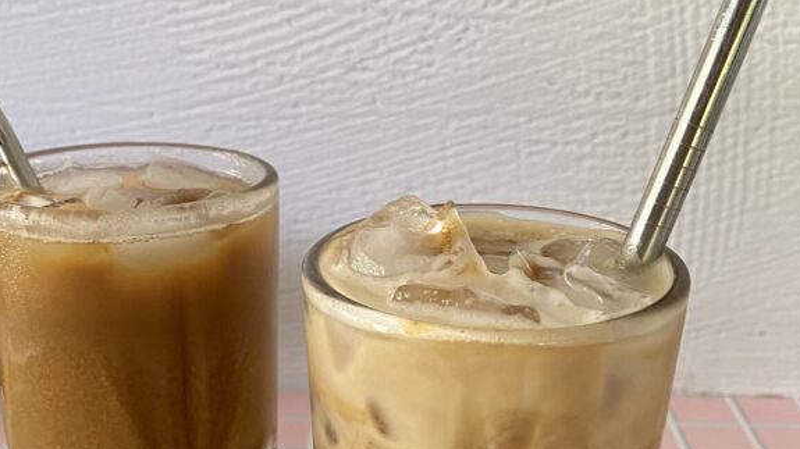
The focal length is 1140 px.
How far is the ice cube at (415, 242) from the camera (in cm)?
24.6
